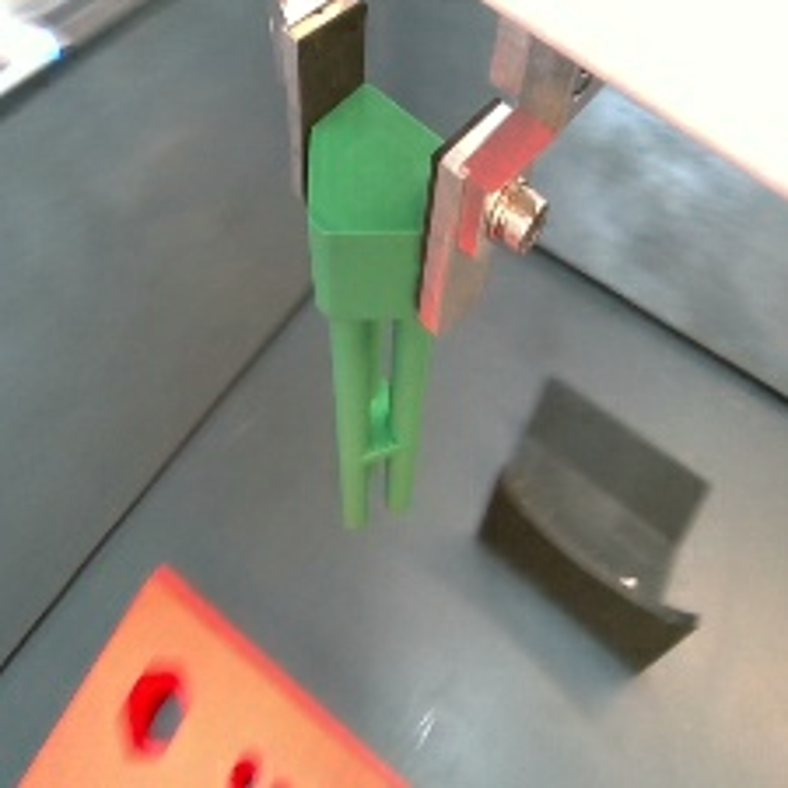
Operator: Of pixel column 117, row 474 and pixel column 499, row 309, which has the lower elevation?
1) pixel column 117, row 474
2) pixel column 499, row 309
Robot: 2)
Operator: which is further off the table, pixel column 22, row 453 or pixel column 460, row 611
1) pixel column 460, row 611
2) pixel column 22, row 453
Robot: 2)
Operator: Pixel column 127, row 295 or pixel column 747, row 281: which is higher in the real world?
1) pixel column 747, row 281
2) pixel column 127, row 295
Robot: 2)
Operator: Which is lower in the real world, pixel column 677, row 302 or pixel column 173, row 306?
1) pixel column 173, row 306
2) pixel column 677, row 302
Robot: 2)
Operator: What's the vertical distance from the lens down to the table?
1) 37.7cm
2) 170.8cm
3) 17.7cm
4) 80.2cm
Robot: 1)
